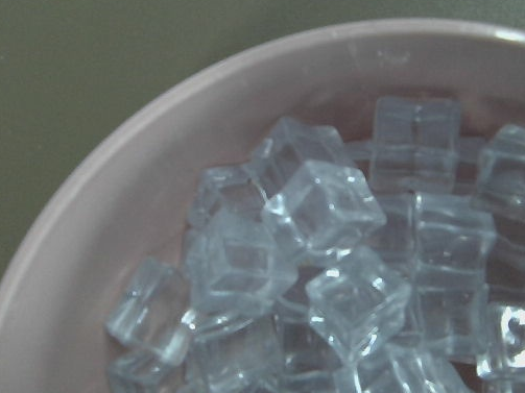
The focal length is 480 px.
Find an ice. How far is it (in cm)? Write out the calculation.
Pixel: (150, 320)
Edges: (124, 294), (191, 327)
Size in pixels = √((191 − 124)² + (327 − 294)²) = 75 px
True size ≈ 2.0 cm
Depth = focal length × true size / size in pixels = 480 × 2.0 / 75 = 12.8 cm
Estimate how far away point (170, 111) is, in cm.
11.0
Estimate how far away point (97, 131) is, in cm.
20.5
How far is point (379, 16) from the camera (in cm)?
20.4
